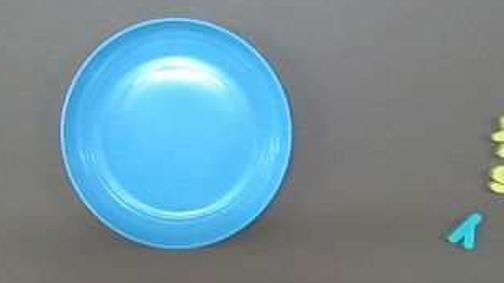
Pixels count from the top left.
(1) Judging by the image, how wide do you think the blue plate located at 177,118 is?
(1) 30.5 cm (2) 74.2 cm (3) 19.6 cm (4) 47.6 cm
Solution: 3
